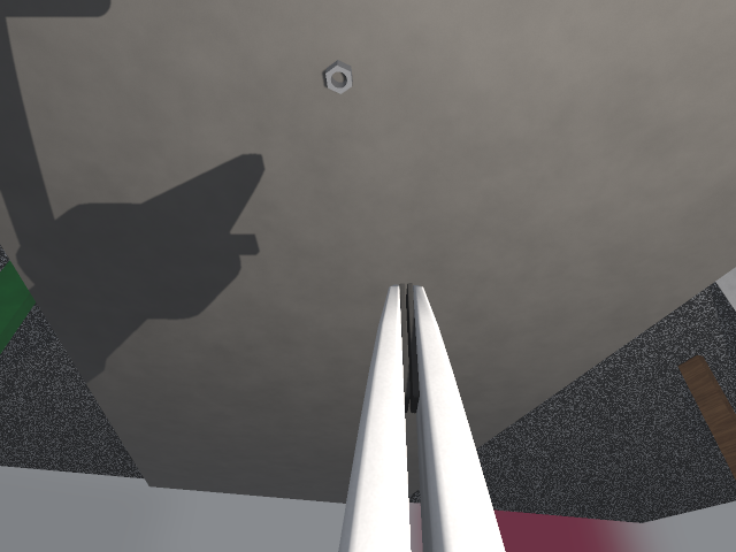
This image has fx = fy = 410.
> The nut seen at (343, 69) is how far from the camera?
Approx. 31.2 cm
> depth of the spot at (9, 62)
Approx. 32.4 cm
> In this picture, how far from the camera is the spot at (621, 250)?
Approx. 46.4 cm
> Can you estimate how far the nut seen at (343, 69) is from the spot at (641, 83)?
Approx. 23.4 cm
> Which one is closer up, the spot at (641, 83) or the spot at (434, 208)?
The spot at (641, 83)
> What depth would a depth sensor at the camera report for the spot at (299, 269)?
Approx. 50.5 cm
